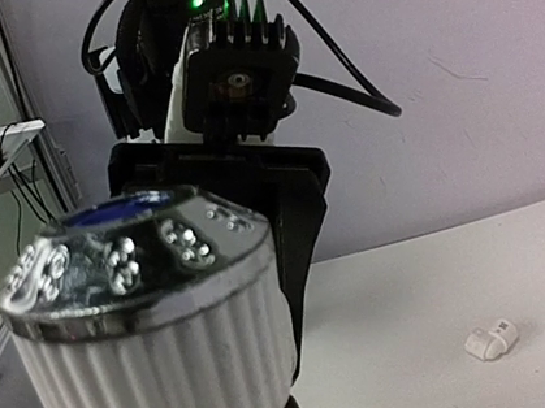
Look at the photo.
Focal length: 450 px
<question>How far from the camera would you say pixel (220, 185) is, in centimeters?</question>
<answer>18.5 centimetres.</answer>
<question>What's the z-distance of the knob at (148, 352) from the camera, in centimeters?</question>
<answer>5.1 centimetres.</answer>
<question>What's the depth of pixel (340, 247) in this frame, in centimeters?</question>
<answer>81.4 centimetres.</answer>
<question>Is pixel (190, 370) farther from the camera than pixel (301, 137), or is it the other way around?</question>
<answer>Pixel (301, 137).</answer>
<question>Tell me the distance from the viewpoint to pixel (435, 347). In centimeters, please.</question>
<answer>56.5 centimetres.</answer>
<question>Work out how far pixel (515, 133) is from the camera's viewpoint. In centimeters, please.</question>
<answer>73.0 centimetres.</answer>
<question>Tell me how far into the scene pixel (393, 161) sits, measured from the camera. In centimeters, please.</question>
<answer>74.1 centimetres.</answer>
